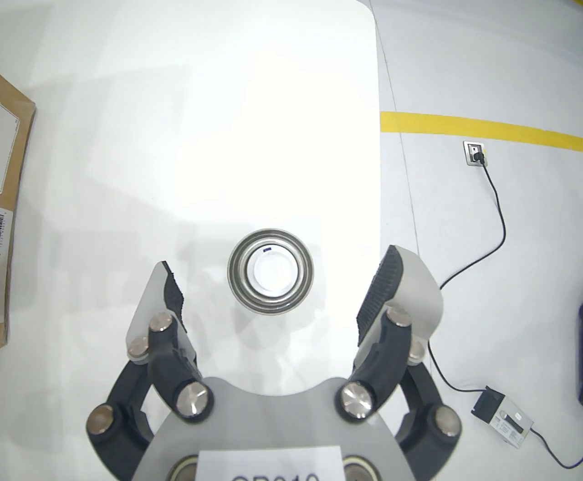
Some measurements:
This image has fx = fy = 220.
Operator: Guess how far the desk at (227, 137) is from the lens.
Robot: About 0.220 metres.
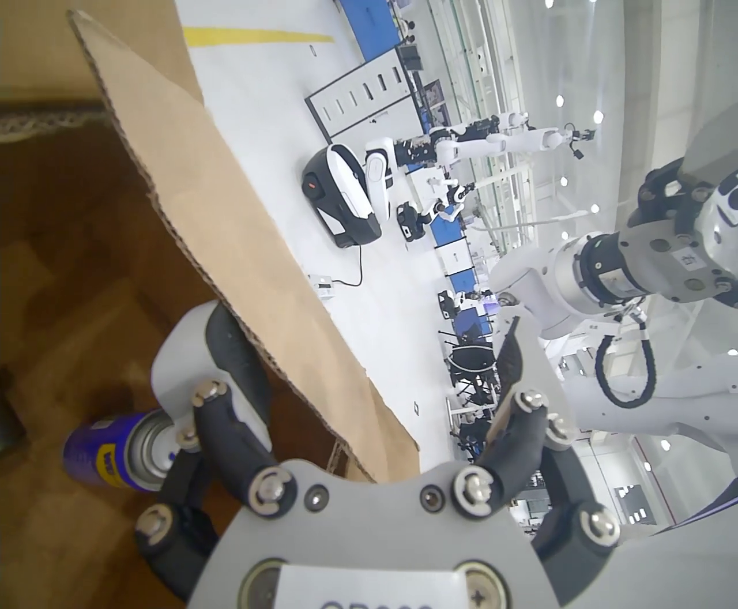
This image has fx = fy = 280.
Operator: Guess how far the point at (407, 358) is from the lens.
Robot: About 3.103 metres.
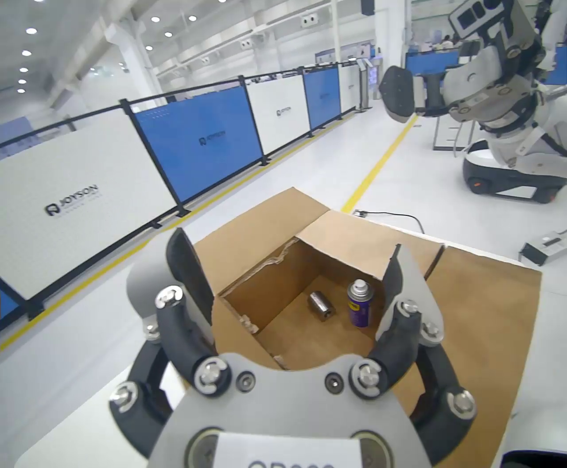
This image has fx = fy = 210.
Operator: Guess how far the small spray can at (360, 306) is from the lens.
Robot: About 0.359 metres.
